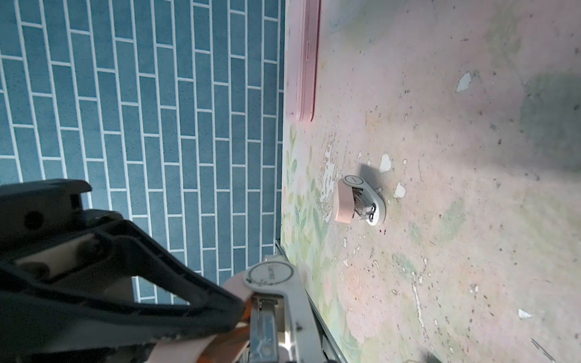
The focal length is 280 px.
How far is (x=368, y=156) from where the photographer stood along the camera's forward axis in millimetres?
306

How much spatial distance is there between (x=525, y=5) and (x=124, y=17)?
0.753 m

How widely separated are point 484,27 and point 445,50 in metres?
0.031

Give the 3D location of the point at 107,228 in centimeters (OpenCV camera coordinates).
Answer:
(-7.5, 1.9, 11.8)

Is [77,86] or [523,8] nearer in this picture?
[523,8]

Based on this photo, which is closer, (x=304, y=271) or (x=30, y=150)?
(x=304, y=271)

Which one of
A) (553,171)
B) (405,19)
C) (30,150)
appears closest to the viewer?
(553,171)

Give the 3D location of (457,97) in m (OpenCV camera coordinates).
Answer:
(0.115, -0.053, 0.190)

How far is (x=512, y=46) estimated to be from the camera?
0.156 metres

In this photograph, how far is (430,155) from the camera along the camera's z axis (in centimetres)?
21.2

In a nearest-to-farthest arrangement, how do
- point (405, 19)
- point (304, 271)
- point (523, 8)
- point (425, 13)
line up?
point (523, 8) → point (425, 13) → point (405, 19) → point (304, 271)

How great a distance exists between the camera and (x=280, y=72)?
77.1 cm

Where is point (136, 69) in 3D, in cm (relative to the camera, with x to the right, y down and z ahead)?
(-34.8, -23.3, 69.1)

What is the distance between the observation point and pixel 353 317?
328mm

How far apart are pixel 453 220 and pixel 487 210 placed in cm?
2.7

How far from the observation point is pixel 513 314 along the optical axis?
0.141m

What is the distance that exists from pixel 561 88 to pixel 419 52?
0.116 metres

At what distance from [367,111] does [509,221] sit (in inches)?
7.44

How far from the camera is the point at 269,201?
804 mm

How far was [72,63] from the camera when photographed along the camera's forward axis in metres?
0.660

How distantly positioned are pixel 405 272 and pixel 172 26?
71.8 cm

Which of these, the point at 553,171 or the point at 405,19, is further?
the point at 405,19

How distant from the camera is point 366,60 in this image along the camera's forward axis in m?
0.315
